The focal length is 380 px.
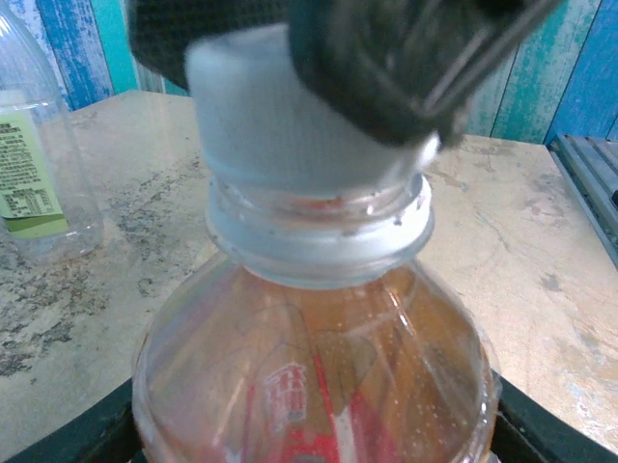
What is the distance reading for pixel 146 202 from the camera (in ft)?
1.22

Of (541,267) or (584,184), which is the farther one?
(584,184)

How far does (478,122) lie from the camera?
611 mm

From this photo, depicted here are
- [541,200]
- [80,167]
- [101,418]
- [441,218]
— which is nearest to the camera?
[101,418]

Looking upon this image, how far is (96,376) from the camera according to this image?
0.21 metres

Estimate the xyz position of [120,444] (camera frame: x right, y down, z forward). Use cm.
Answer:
(-3.2, 3.6, 6.3)

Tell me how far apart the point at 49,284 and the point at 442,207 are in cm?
35.0

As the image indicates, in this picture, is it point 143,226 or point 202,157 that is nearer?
point 143,226

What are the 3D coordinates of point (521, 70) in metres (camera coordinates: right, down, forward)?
(0.313, -0.239, 0.553)

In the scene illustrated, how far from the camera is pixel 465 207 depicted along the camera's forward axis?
0.39m

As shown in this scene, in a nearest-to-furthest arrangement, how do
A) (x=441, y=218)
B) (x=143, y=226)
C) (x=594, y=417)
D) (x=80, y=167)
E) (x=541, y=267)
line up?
(x=594, y=417) < (x=80, y=167) < (x=541, y=267) < (x=143, y=226) < (x=441, y=218)

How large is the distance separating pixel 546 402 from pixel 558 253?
0.16 m

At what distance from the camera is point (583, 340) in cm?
24.9

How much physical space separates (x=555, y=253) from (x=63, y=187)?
1.316 feet

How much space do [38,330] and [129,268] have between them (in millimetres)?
71

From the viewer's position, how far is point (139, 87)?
2.375ft

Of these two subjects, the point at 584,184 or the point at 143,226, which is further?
the point at 584,184

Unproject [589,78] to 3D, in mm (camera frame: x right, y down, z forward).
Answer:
(401, -221, 536)

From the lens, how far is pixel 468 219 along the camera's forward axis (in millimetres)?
369

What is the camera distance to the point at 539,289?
28.8cm

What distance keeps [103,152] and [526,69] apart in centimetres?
59.9

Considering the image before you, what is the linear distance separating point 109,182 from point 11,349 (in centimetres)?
21.8

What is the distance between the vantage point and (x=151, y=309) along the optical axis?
0.26 metres
